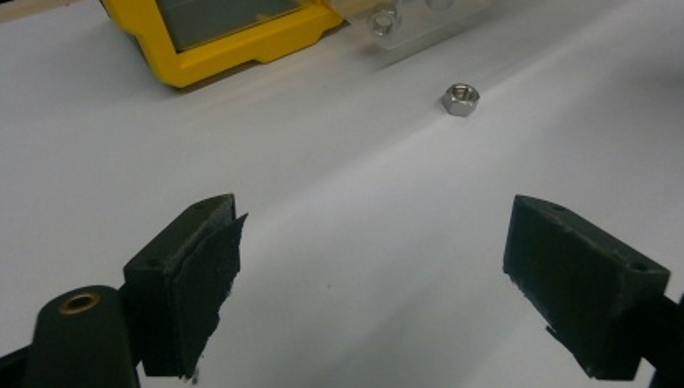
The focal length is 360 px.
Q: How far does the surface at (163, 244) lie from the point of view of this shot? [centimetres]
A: 7.2 cm
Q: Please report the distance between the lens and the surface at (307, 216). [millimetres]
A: 211 mm
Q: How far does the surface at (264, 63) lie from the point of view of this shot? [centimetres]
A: 29.0 cm
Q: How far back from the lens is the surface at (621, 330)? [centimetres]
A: 6.6 cm
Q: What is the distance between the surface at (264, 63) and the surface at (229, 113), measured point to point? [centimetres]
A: 6.0 cm
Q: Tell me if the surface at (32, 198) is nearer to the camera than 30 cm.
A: yes
